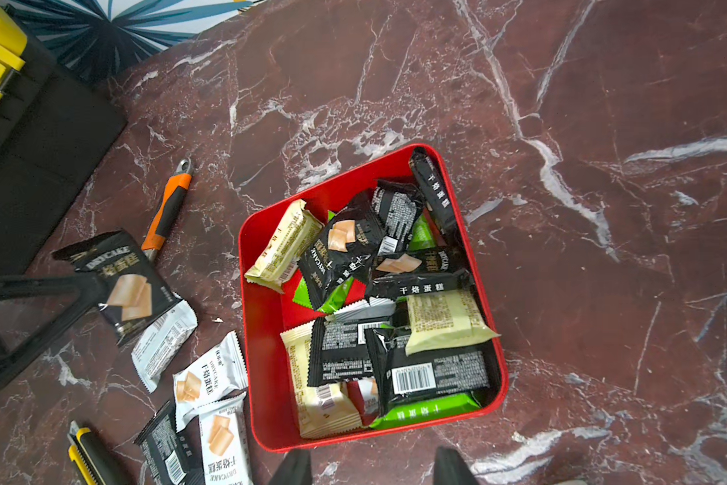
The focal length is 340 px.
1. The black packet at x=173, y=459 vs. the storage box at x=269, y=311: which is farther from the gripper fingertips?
the black packet
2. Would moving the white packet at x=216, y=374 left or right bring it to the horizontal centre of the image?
right
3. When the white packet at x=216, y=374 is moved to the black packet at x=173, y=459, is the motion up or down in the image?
down
